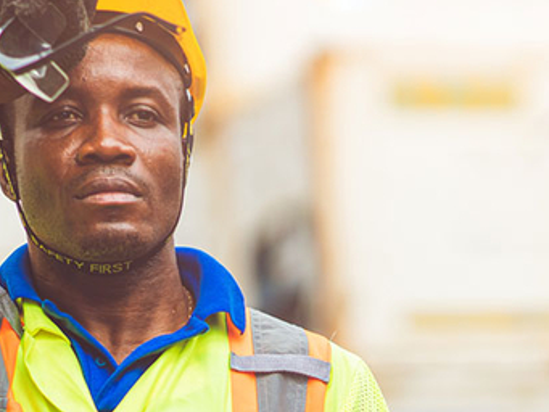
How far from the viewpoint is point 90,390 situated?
7.37 feet

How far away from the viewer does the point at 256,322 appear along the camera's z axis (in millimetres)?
2384

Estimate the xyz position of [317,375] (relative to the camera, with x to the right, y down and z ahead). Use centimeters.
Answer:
(6, 22, 229)

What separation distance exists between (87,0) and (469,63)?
15.8 meters

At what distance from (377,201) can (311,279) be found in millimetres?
997

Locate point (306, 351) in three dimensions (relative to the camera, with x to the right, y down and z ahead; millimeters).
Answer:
(43, 193, 2335)

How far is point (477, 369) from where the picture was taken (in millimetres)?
17243

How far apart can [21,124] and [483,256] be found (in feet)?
50.5

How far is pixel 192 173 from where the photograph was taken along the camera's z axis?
1817 centimetres

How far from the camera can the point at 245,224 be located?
18.0m

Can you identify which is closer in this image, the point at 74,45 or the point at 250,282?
the point at 74,45

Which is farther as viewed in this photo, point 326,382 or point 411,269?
point 411,269

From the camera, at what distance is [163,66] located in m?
2.31

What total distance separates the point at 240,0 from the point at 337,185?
2364 mm

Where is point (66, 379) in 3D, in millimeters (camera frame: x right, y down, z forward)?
(-260, 217, 2214)

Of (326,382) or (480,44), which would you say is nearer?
(326,382)

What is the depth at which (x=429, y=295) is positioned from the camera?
17.3 m

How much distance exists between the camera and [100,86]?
2227 mm

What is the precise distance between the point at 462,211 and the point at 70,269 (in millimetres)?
15377

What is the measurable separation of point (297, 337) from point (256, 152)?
15.6 meters

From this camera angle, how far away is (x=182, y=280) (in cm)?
244
